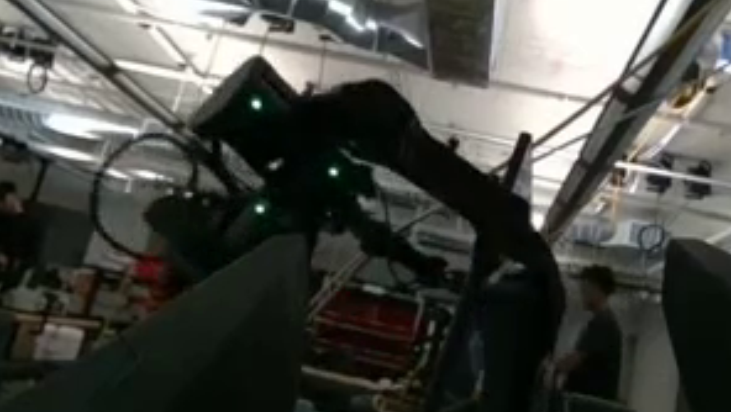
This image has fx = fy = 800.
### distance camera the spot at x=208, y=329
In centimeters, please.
roughly 7.8 centimeters

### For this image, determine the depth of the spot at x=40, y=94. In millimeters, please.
roughly 5004 millimeters

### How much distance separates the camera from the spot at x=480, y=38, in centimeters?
roughly 321.4 centimeters

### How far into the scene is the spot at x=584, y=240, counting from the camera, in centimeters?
roughly 457.1 centimeters

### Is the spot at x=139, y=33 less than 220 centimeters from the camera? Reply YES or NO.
NO

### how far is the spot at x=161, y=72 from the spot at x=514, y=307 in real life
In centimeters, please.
roughly 457.5 centimeters

